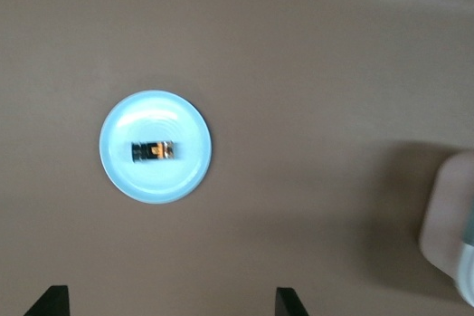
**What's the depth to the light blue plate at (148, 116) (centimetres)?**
I'd say 58.3 cm.

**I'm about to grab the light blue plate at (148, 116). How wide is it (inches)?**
Looks like 7.3 in.

